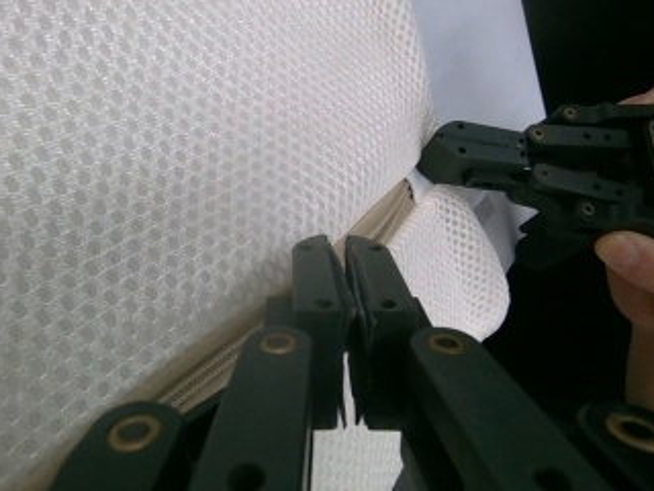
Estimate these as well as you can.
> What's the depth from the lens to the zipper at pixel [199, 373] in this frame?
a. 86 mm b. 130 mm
a
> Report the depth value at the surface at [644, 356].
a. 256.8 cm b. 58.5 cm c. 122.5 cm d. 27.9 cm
d
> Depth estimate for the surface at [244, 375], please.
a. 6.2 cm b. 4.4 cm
a
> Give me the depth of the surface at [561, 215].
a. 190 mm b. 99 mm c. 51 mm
a
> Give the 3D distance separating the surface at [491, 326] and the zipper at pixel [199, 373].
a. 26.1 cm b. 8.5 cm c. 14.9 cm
c
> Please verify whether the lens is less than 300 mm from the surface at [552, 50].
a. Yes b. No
b
